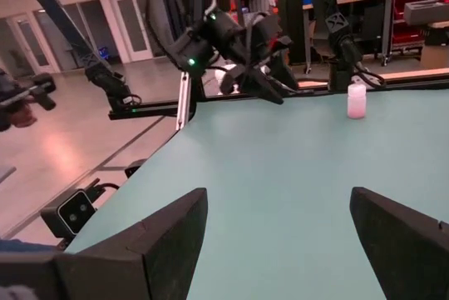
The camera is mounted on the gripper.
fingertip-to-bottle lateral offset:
right by 18.2 cm
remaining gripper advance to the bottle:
40.9 cm
